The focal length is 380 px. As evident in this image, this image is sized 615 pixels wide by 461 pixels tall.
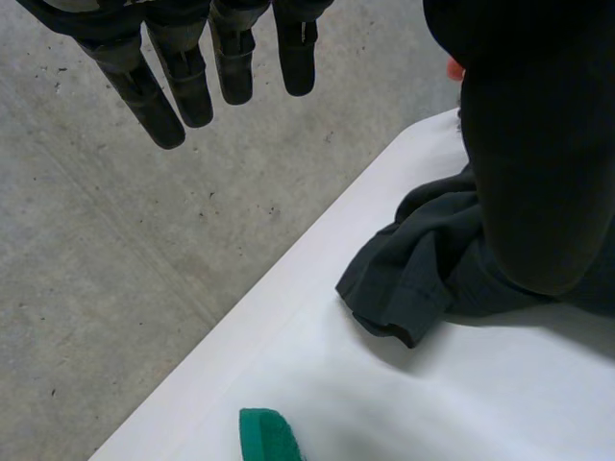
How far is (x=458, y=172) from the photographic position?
1.803 feet

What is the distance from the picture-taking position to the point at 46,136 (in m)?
0.498

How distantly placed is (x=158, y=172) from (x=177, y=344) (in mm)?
268

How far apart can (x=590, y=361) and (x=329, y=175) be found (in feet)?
1.919

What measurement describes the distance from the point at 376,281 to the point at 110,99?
1.529ft

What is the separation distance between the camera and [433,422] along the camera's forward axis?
27.2cm

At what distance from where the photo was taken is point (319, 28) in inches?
30.74

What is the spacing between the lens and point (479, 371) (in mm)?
285

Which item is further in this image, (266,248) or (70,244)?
(266,248)

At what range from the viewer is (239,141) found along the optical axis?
0.662 meters

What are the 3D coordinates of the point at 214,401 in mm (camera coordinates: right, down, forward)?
(-111, 200, 445)

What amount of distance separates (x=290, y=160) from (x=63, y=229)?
391 mm

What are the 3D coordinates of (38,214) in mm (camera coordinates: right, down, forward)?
(-352, -25, 489)

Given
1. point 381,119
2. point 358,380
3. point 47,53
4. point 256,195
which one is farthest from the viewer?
point 381,119

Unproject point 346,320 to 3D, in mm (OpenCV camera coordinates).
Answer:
(43, 97, 425)

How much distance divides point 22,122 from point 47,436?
409 millimetres

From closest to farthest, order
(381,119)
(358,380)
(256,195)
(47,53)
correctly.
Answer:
(358,380), (47,53), (256,195), (381,119)

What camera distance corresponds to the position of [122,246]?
1.790 ft

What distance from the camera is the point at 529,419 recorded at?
0.239 m

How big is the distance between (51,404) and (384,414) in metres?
0.446

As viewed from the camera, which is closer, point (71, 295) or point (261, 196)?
point (71, 295)

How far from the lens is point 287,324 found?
19.34 inches

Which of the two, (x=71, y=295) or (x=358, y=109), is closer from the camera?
(x=71, y=295)
